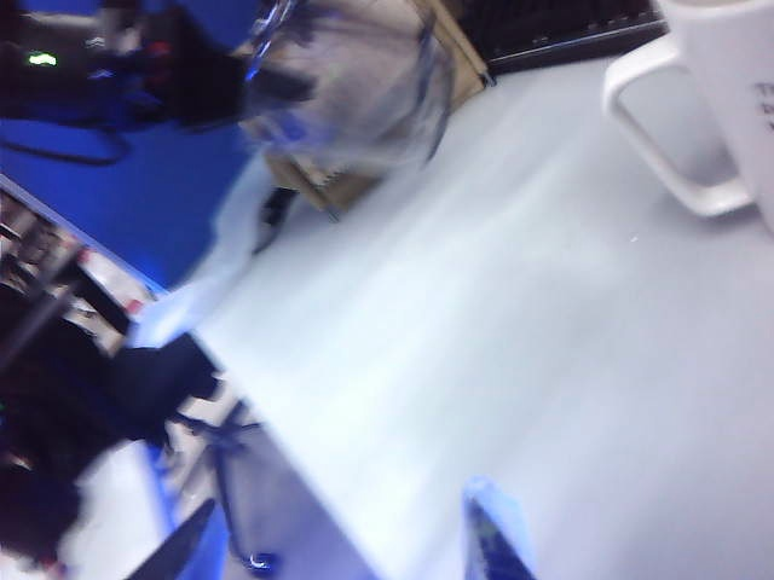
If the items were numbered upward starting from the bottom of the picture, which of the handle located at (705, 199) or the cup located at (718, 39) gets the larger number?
the cup
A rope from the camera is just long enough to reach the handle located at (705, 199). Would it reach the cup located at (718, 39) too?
yes
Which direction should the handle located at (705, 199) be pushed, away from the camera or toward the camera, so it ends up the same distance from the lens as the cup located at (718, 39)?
toward the camera
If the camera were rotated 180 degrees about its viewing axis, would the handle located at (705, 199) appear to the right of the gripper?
no
